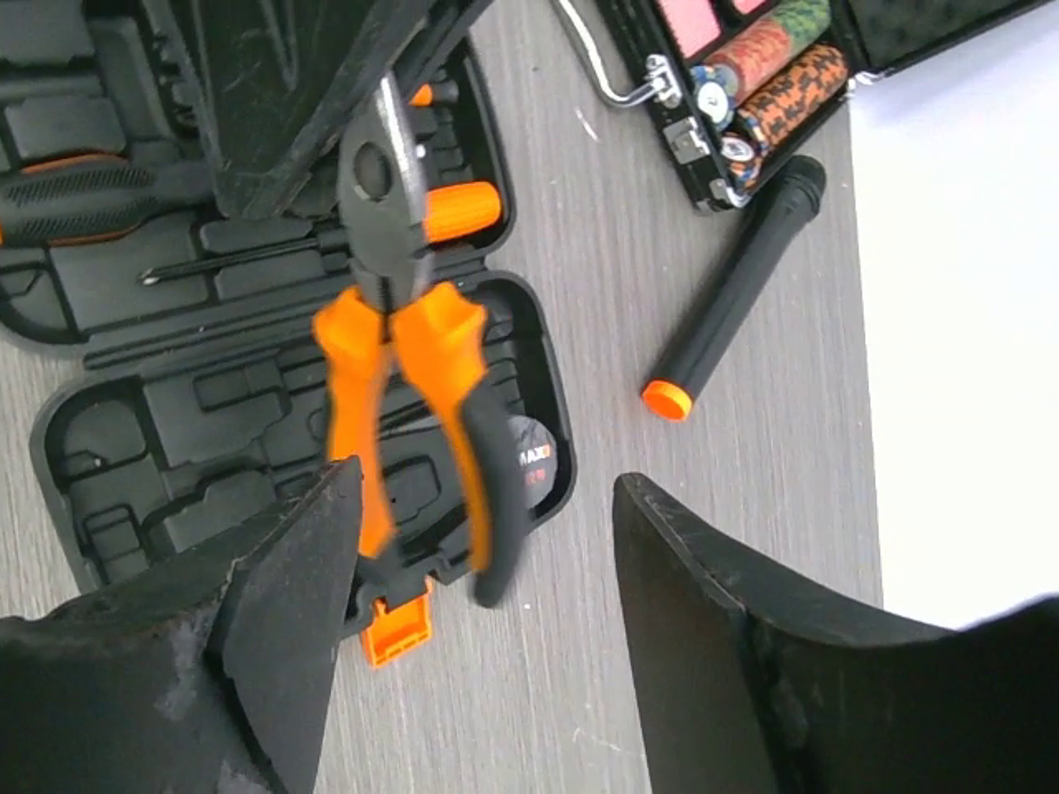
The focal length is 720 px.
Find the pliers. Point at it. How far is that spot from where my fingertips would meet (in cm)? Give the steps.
Where the fingertips would meet: pixel (484, 480), depth ≈ 14.9 cm
Pliers: pixel (409, 318), depth ≈ 16.2 cm
Forward = object depth - fingertip depth = 16.2 - 14.9 = 1.3 cm
Right of the fingertips ≈ -1.7 cm
Down from the fingertips ≈ -3.5 cm
Straight-line distance = √(forward² + right² + down²) = √(1.3² + (-1.7)² + (-3.5)²) = 4.1 cm
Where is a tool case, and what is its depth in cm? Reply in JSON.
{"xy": [181, 437], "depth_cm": 30.2}
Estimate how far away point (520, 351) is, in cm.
41.7
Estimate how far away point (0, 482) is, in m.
0.287
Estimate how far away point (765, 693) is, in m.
0.065
